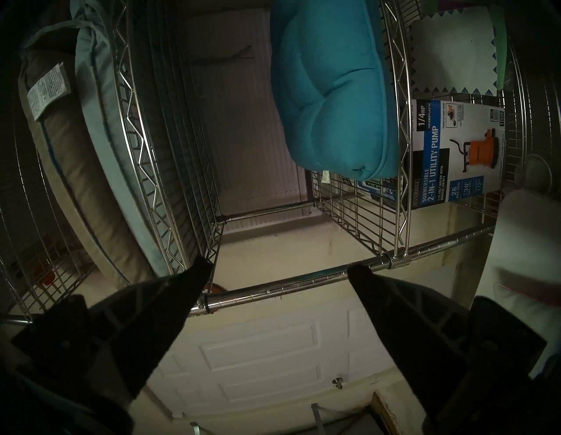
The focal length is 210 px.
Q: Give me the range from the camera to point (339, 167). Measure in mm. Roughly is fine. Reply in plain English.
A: Somewhere near 317 mm.
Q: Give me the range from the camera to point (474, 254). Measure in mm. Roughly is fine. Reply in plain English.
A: Somewhere near 1055 mm.
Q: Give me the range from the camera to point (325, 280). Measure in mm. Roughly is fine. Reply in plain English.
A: Somewhere near 352 mm.
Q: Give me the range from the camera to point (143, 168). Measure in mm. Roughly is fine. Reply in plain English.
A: Somewhere near 255 mm.
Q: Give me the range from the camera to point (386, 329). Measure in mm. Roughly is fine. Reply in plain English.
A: Somewhere near 81 mm.
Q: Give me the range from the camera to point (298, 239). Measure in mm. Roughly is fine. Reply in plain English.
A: Somewhere near 886 mm.
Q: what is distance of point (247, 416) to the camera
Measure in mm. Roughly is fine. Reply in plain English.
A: Depth: 1243 mm.
